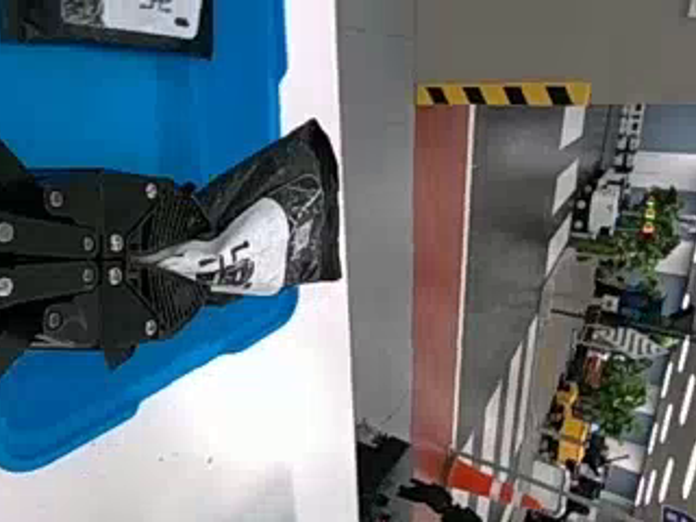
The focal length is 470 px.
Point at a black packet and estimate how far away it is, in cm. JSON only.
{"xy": [144, 25], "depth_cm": 30.3}
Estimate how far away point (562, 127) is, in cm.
625.5
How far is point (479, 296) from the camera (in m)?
4.069
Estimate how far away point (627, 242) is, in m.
8.320
